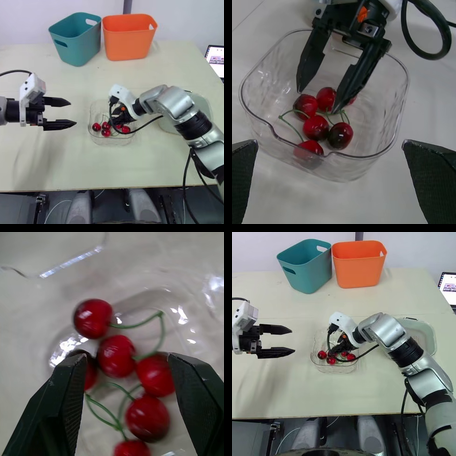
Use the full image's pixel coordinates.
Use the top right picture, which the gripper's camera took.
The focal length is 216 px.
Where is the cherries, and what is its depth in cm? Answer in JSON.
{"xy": [316, 126], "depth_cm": 24.0}
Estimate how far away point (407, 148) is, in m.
0.098
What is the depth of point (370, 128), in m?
0.279
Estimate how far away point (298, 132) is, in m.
0.262
